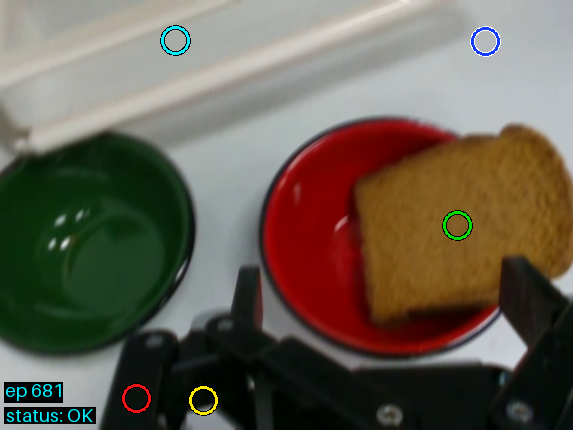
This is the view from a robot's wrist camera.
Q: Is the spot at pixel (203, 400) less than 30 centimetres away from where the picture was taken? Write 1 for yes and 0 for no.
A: 1
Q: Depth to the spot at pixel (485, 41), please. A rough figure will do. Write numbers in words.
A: Forty-four centimetres
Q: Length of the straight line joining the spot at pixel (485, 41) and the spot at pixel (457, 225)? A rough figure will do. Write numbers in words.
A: Twenty centimetres
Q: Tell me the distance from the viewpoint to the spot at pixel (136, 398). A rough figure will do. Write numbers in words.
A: Eleven centimetres
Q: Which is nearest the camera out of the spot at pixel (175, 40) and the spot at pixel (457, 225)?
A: The spot at pixel (457, 225)
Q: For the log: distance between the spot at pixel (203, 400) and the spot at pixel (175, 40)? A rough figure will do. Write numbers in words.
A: Forty-one centimetres
